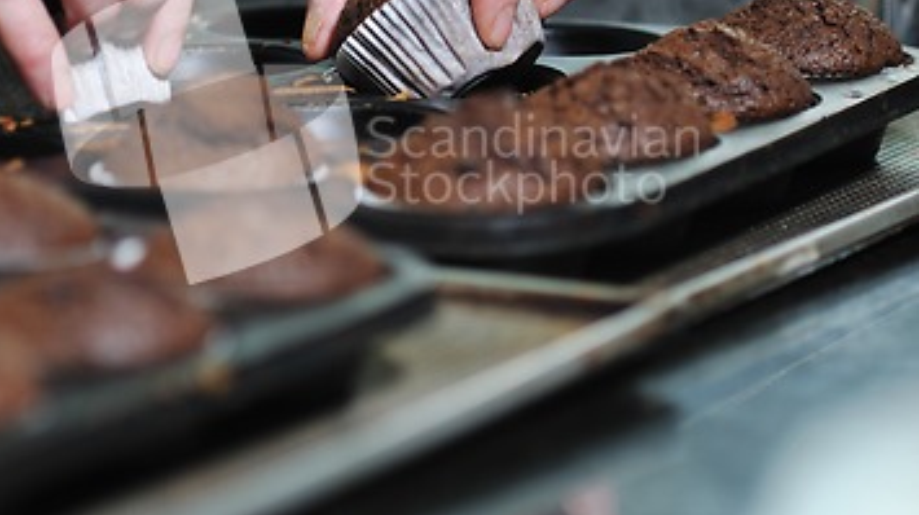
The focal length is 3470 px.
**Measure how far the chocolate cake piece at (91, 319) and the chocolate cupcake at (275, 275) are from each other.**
7 cm

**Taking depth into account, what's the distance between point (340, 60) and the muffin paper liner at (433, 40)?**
4 cm

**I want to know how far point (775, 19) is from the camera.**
123 cm

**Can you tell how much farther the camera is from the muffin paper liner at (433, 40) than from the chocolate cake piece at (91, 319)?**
32 cm

